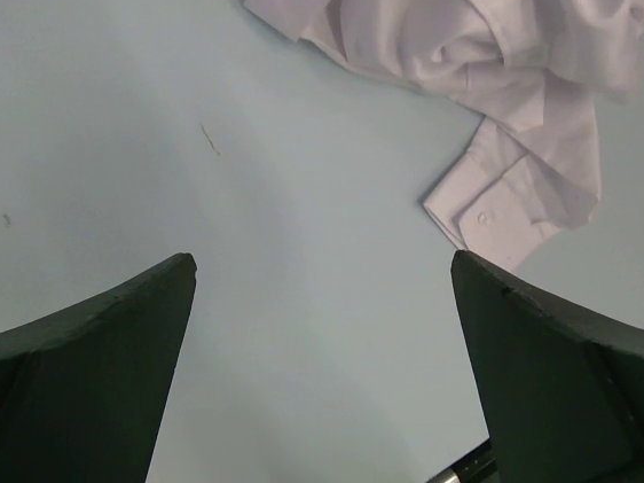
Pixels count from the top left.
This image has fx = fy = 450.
Q1. When the shirt @ (515,24) is dragged toward the photo's centre, which side of it trails, right or left?
A1. right

Q2. After spinning the image a half circle, would the buttoned cuff @ (479,212) lie left or right of centre?
A2. left

Q3. As a diptych made by cutting this image in two, which panel shows the buttoned cuff @ (479,212), left or right?
A3. right

